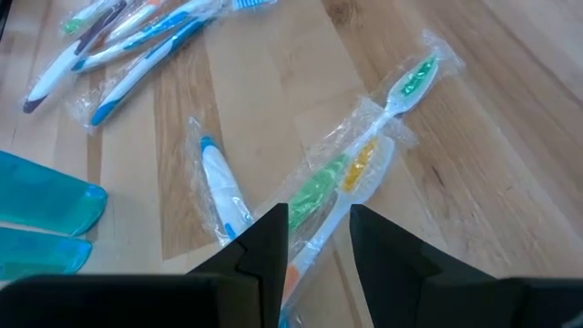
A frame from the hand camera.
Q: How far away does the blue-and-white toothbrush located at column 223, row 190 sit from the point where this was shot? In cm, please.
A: In this image, the depth of the blue-and-white toothbrush located at column 223, row 190 is roughly 15.4 cm.
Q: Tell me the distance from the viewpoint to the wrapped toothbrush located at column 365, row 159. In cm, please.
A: The depth of the wrapped toothbrush located at column 365, row 159 is 14.5 cm.
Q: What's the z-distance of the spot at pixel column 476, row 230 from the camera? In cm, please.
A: From the lens, the spot at pixel column 476, row 230 is about 11.9 cm away.
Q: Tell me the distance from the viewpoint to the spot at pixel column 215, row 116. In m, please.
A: The spot at pixel column 215, row 116 lies at roughly 0.185 m from the camera.
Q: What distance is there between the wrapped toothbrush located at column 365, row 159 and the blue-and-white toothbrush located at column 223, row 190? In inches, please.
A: Measured in 3D, the distance from the wrapped toothbrush located at column 365, row 159 to the blue-and-white toothbrush located at column 223, row 190 is 2.9 in.
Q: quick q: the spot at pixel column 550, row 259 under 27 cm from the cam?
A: yes
